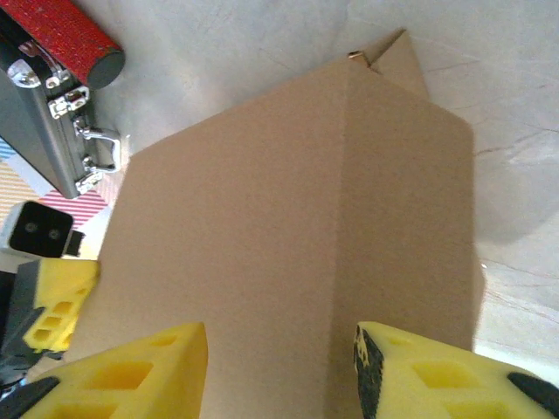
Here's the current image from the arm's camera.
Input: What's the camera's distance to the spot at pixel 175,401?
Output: 2.7in
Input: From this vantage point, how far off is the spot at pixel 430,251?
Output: 4.6in
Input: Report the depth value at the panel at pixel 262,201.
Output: 5.1in
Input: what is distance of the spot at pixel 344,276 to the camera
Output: 3.9in
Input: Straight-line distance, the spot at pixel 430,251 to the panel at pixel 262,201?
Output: 2.4in
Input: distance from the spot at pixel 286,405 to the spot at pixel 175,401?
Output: 1.6in
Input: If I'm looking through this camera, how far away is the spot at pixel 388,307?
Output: 4.1in
